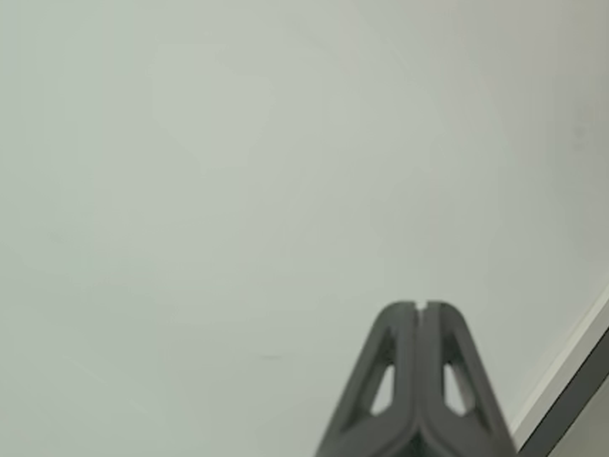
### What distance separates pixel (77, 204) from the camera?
70.4 centimeters

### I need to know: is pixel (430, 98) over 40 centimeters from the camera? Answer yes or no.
Yes

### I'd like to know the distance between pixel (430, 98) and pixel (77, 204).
34.8 centimeters

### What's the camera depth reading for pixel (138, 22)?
64.1 centimeters

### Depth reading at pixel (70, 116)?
67.3 centimeters

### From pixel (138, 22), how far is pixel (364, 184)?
24.3 centimeters

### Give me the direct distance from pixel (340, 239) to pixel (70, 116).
26.9 centimeters

